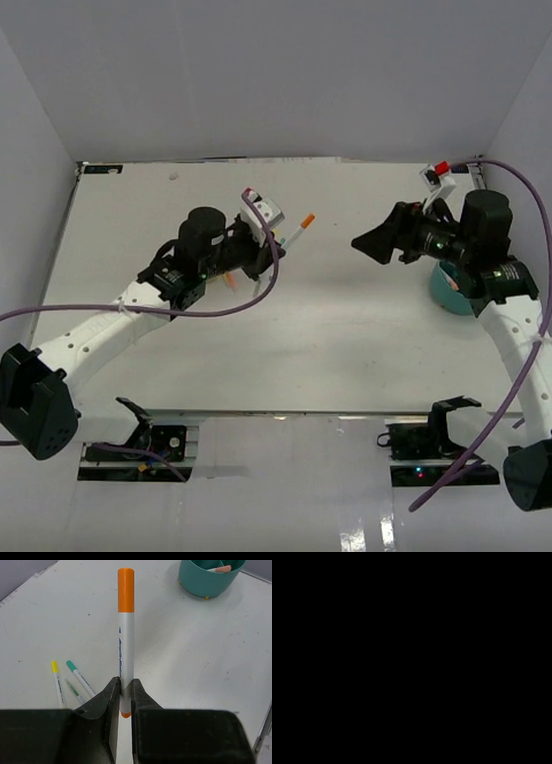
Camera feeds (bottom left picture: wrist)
Q1. depth from camera for the round teal cup at (207, 579)
A rough figure will do.
A1. 395 mm

Q2. What's the depth to the orange cap at (126, 591)? A rough figure will do.
A2. 119 mm

Q3. Looking at this photo, what's the depth of point (227, 608)? A rough figure will do.
A3. 455 mm

Q4. Tell me if point (21, 575) is nearer to the camera than 900 mm. Reply YES or NO.
A4. YES

Q5. How far back is point (260, 624) relative to point (9, 704), as seen by the camera? A rough figure will do.
A5. 74 mm

